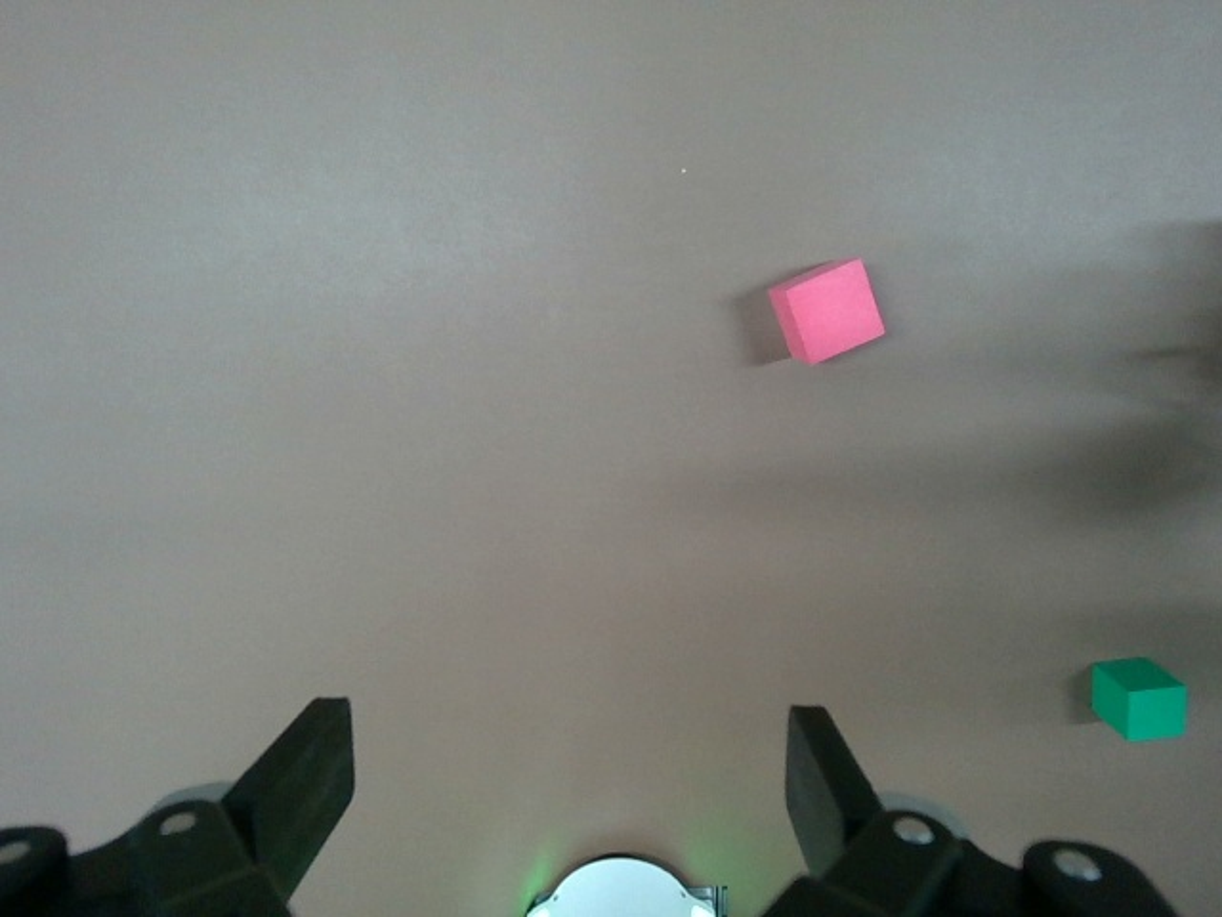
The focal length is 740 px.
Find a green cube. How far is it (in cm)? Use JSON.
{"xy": [1138, 698], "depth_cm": 63.1}
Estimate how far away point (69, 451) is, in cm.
62.8
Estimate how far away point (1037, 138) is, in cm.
56.9
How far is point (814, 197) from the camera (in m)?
0.58
